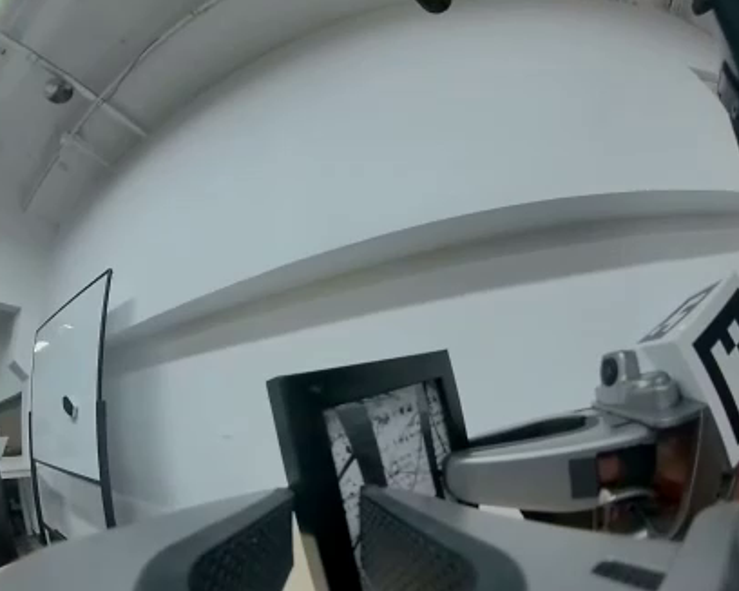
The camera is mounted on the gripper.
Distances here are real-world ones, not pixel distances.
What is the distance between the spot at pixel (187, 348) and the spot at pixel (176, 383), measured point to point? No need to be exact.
0.16 m
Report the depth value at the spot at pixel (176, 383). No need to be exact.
0.92 m
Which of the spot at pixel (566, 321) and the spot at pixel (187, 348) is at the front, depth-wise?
The spot at pixel (566, 321)
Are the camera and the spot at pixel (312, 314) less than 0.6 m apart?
No
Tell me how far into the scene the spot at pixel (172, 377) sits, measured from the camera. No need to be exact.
0.93 m
